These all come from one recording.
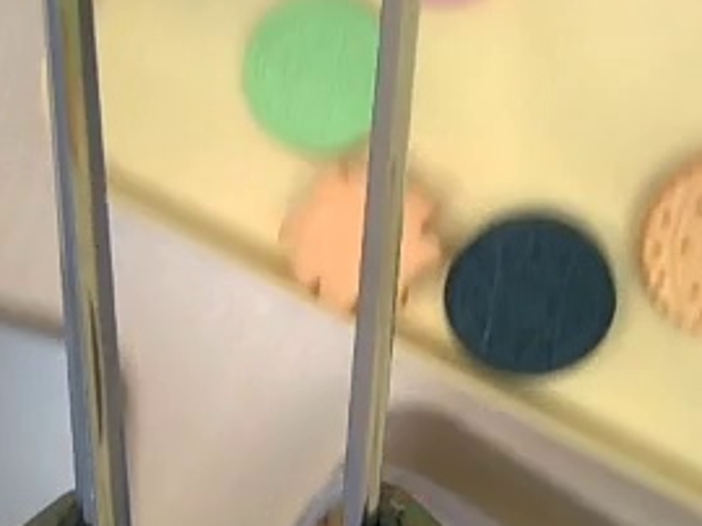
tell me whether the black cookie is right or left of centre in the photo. right
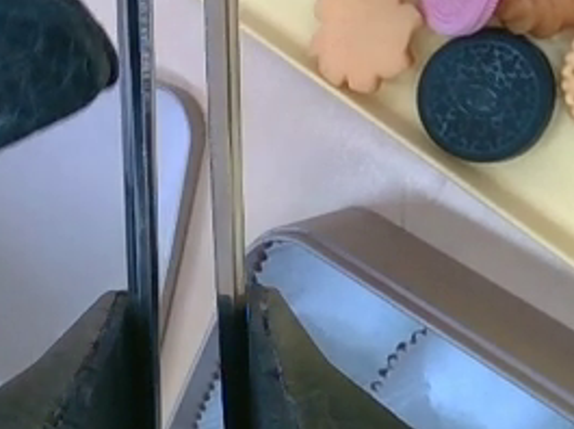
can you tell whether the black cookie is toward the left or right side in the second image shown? right
